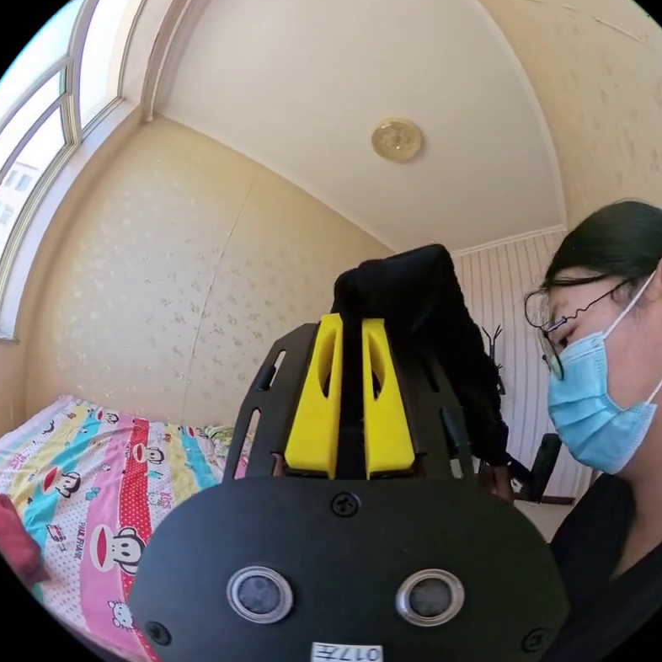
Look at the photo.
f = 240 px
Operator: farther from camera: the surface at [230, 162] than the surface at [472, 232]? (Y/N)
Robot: N
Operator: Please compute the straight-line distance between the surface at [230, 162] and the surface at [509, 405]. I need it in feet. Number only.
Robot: 11.9
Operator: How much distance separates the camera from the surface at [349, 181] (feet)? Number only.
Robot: 7.0
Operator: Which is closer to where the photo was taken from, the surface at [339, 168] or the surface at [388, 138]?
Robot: surface at [388, 138]
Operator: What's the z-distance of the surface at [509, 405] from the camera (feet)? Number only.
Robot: 6.1
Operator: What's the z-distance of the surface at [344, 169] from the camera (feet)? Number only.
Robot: 6.5
